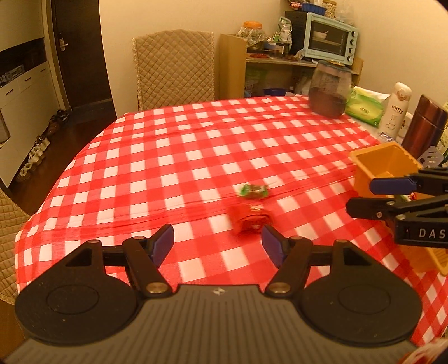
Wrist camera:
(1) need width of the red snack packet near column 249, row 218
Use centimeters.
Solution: 3.6 cm
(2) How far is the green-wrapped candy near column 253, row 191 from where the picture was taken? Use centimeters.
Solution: 30.8 cm
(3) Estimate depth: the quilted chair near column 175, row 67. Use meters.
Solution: 0.975 m
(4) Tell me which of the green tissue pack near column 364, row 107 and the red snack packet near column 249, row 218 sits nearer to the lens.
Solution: The red snack packet
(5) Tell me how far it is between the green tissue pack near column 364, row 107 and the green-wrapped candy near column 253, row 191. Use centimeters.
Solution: 55.0 cm
